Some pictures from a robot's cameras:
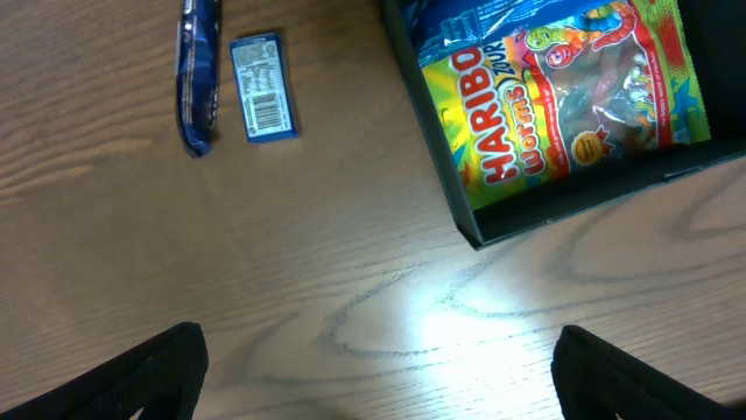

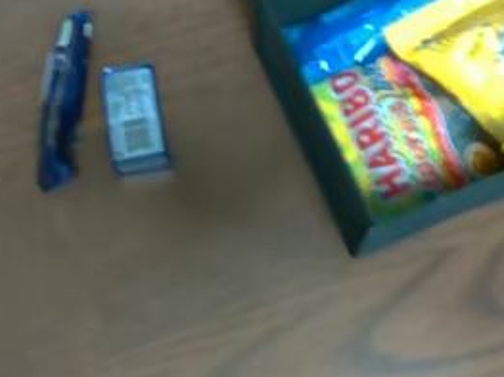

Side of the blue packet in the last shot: right.
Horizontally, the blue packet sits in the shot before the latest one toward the left.
